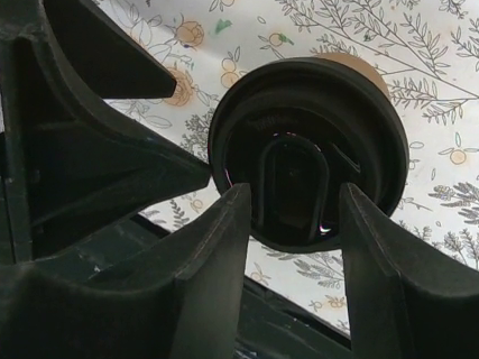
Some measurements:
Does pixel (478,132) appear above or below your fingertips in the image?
above
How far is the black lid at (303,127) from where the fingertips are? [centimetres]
approx 3.0 centimetres
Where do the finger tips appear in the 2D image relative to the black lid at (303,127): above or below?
below
